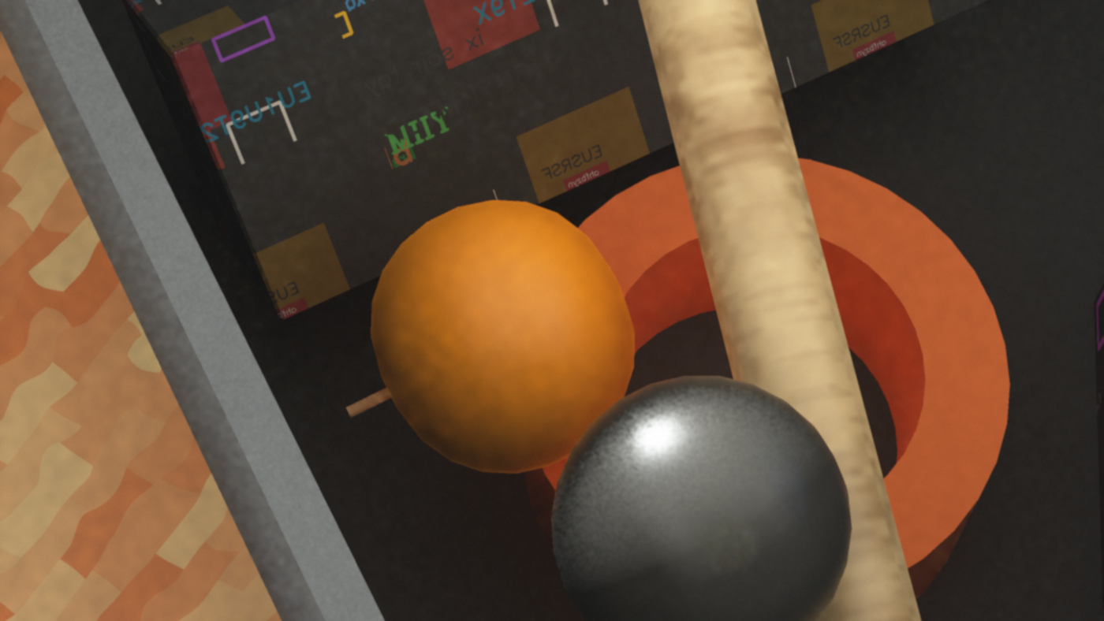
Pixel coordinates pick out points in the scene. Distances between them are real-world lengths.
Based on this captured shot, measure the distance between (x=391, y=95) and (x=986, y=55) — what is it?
0.602 feet

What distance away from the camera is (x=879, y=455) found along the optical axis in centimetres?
59.0

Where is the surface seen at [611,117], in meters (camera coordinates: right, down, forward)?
(0.015, -0.047, 0.567)

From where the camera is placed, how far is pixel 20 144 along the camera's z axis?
63.0cm

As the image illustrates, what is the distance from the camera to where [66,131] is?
0.487m

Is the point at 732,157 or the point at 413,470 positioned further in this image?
the point at 413,470

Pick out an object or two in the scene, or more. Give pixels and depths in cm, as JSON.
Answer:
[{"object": "ball", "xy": [701, 508], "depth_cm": 41.3}]

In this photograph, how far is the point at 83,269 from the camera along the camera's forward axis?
2.016 feet

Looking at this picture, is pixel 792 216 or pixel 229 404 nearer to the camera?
pixel 229 404

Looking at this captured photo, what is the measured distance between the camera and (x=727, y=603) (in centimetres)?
41.5

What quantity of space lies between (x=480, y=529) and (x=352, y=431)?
4.2cm

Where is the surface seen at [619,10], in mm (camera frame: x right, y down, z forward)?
(16, -72, 558)

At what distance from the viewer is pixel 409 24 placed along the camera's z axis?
54.0 cm

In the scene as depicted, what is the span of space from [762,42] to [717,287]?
0.055 metres

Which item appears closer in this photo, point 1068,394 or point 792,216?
point 792,216

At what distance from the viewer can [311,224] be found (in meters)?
0.550

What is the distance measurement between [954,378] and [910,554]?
0.149 feet

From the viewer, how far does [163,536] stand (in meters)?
0.584
